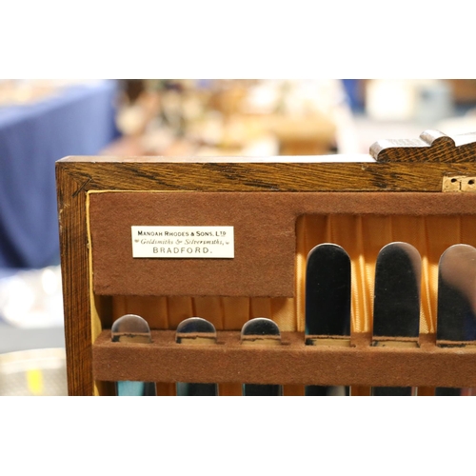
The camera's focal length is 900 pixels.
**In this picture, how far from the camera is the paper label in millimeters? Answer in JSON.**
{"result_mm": 401}

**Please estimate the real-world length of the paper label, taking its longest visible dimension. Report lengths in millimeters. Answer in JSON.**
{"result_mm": 45}

